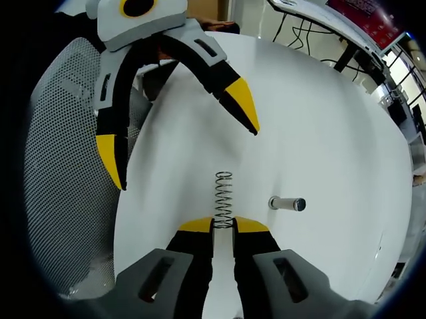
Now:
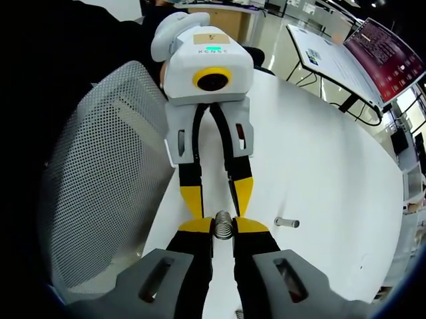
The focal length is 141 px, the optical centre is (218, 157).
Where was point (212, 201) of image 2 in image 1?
[176, 180]
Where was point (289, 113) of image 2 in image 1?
[273, 69]
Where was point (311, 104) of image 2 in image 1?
[299, 61]
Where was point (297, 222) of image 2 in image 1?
[301, 201]
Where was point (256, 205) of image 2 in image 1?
[239, 181]
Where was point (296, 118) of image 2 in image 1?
[282, 73]
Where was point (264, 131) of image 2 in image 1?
hidden
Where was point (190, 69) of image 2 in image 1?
moved
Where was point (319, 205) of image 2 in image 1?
[328, 176]
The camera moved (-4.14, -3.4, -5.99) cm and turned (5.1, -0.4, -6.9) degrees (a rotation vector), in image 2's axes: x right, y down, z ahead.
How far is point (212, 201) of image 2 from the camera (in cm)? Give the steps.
Same point in image 1: (176, 180)
Lens distortion: small
With the camera's turn undone = (176, 180) rotated by (-5.1, 0.4, 6.9) degrees = (173, 188)
Parallax in x = 173 − 212 = -39 px
Pixels from centre = 173 − 218 = -45 px
Depth = (focal length × move right − pixels from centre × move ahead) / parallax = (141 × (-4.14) − (-45) × (-5.99)) / (-39) = (-583.74 − 269.55) / (-39) = -853.29 / (-39) = 21.9 cm
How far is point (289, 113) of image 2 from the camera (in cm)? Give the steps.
Same point in image 1: (273, 69)
Lens distortion: too large to triangulate
Depth by eye ≈ 29.2 cm
